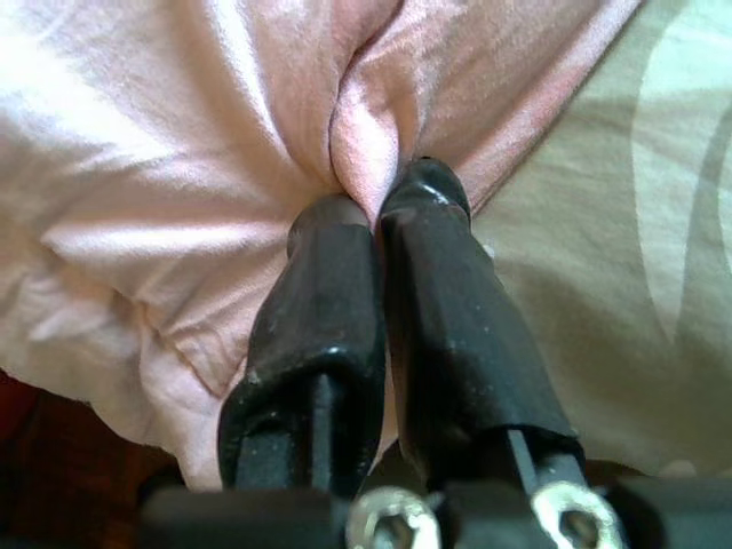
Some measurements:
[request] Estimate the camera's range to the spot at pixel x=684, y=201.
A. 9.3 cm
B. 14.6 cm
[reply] A
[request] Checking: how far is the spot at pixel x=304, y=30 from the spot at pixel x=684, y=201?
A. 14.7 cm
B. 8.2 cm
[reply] B
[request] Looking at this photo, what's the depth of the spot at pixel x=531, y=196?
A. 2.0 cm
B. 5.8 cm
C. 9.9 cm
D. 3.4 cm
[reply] C
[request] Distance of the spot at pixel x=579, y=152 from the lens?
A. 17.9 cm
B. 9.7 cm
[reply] B
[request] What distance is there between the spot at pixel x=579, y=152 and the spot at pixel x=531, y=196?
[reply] 1.3 cm
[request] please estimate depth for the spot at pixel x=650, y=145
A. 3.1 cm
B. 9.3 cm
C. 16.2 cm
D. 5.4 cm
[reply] B
